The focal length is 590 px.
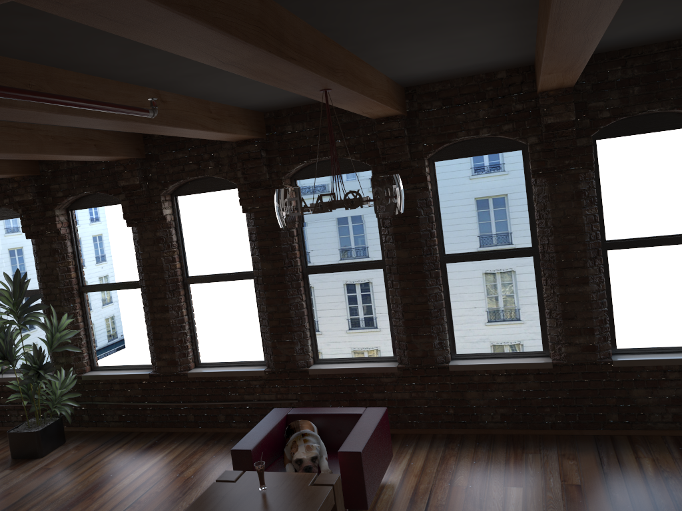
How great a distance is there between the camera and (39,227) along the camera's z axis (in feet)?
23.0

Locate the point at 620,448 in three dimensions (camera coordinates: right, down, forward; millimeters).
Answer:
(2401, 1897, 5070)

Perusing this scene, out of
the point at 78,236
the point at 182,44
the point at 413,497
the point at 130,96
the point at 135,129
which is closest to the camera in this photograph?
the point at 182,44

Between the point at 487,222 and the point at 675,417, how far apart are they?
236cm

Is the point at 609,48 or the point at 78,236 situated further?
the point at 78,236

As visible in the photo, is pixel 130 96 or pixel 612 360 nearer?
pixel 130 96

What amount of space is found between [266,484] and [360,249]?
8.71 feet

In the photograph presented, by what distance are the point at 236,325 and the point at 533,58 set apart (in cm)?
409

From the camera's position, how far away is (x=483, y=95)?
537 centimetres

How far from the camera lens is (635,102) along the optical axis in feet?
16.4

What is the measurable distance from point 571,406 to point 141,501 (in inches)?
156

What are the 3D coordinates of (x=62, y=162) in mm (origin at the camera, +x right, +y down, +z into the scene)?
(-3224, -769, 6841)

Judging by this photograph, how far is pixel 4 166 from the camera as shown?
647 centimetres

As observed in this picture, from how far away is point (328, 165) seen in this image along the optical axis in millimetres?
6077

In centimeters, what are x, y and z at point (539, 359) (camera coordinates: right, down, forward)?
(187, 124, 556)

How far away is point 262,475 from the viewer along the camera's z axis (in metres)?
3.98

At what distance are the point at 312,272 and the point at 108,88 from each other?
306cm

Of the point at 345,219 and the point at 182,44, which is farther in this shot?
the point at 345,219

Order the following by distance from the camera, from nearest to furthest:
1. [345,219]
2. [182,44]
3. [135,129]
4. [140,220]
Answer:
[182,44] < [345,219] < [135,129] < [140,220]

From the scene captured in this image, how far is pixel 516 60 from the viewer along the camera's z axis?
16.1 ft

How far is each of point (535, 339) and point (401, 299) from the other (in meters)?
1.33

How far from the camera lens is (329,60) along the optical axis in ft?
11.2

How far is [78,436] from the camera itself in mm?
6999
